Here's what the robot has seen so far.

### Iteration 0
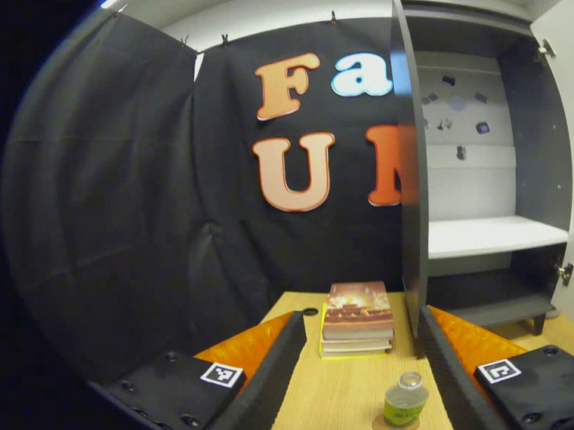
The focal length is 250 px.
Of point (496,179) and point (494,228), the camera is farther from point (496,179).
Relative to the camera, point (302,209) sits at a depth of 35.9 in.
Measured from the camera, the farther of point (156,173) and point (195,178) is point (195,178).
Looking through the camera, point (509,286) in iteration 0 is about 15.9 in away.
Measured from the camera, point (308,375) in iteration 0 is 18.5 in away.

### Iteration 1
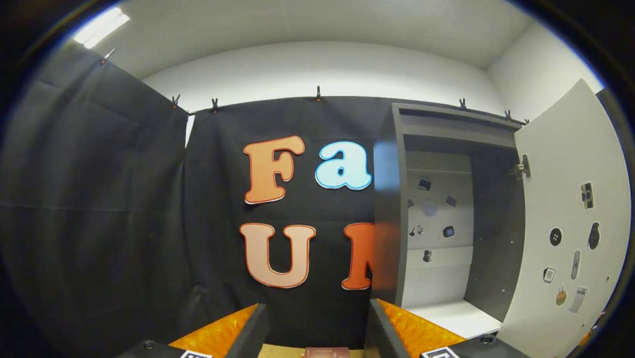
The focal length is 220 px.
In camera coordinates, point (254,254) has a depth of 32.9 in.

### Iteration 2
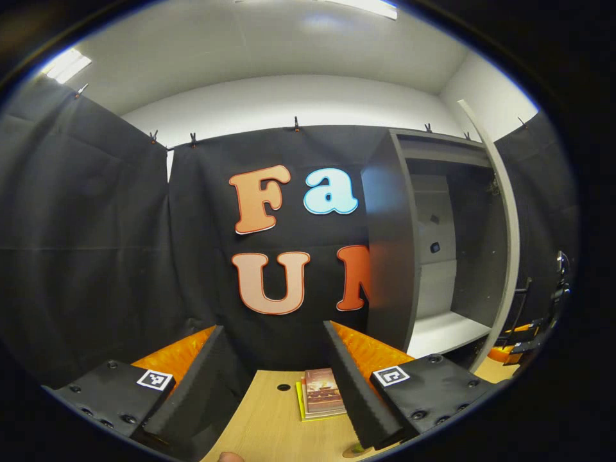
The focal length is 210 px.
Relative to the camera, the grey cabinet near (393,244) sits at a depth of 19.7 in.
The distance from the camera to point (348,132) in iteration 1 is 37.0 in.
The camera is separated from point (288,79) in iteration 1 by 63.9 in.
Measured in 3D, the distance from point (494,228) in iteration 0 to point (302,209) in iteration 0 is 25.8 in.
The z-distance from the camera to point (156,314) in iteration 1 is 19.3 in.
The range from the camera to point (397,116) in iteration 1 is 16.7 in.
